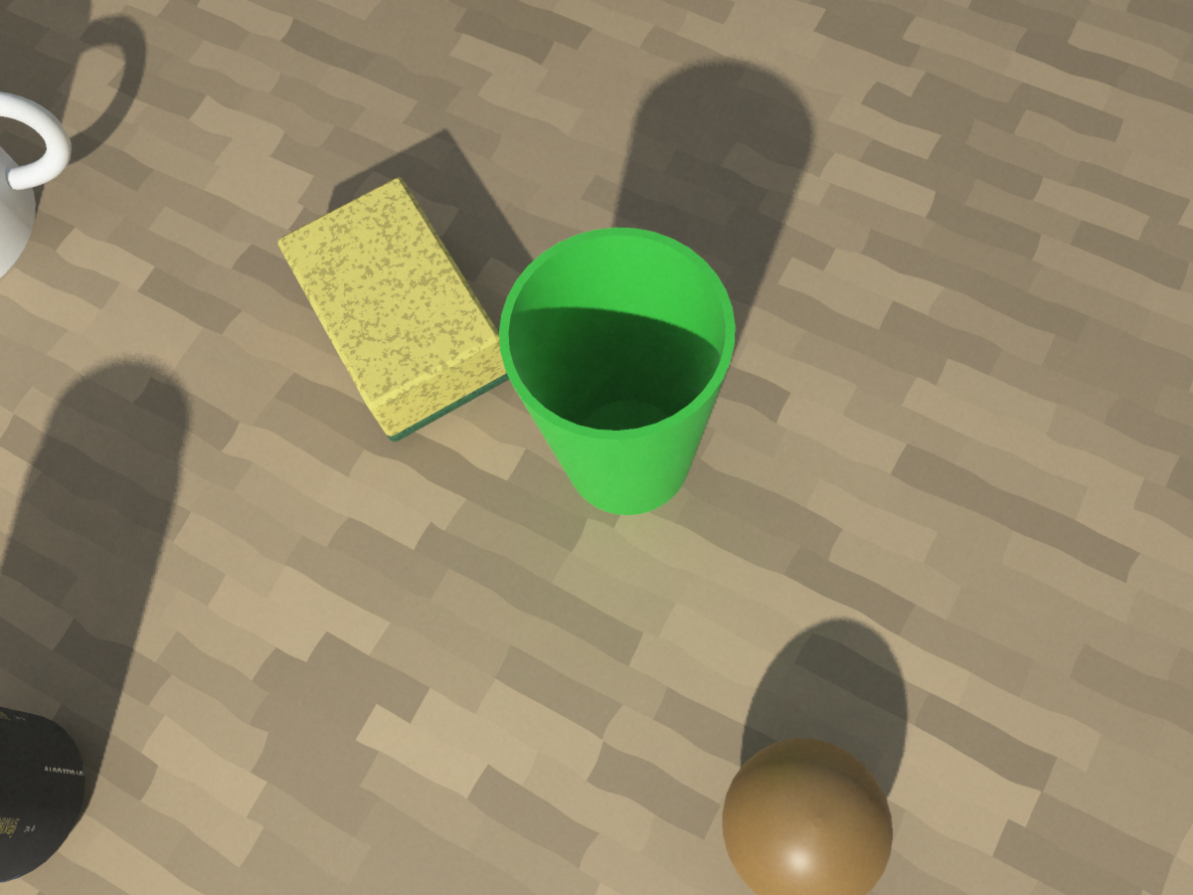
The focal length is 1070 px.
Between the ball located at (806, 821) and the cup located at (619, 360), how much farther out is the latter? 8.3 cm
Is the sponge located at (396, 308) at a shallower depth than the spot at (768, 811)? nope
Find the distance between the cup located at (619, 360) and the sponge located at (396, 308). 9.3 cm
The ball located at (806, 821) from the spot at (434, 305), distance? 23.7 cm
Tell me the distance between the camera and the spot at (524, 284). 34.7 cm
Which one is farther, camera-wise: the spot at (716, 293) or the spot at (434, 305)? the spot at (434, 305)
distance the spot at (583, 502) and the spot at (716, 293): 12.9 cm
